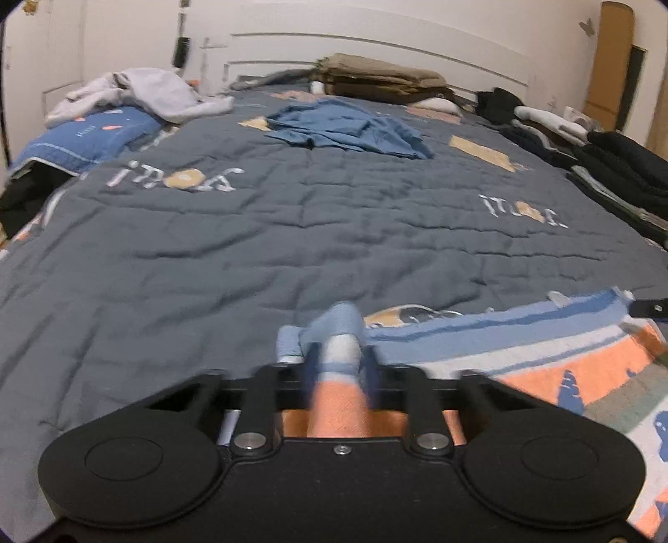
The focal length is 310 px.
### Can you estimate how far the point at x=520, y=238 is from the crumpled blue garment at x=347, y=130?
Roughly 15.5 inches

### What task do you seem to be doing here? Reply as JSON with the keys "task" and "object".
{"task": "handling laundry, perhaps folding it", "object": "striped cloth garment"}

### Tell me the distance from the viewpoint to the grey quilt at x=292, y=234.
Roughly 11.7 inches

### Is the gap between the camera and the crumpled blue garment at x=347, y=130 smaller than 10 inches?
No

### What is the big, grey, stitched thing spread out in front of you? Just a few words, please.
A quilted bed cover

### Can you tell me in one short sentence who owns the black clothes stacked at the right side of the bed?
I can't tell from the photo who owns them.

